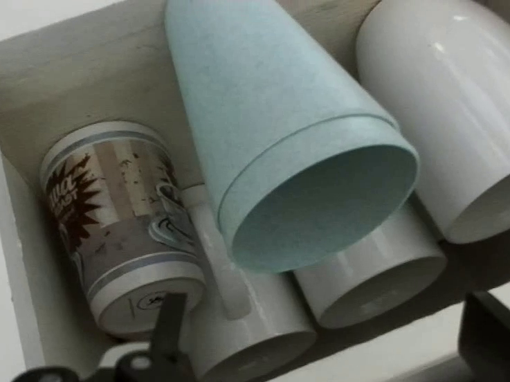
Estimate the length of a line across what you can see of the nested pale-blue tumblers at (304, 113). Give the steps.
Real size: about 7.7 cm
Edge pixels: (195, 145), (370, 95)
Size in the image = sqrt((370 - 195)^2 + (145 - 95)^2) = 182 px
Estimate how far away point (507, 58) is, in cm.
27.3
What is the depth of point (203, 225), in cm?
34.2
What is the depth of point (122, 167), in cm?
31.0
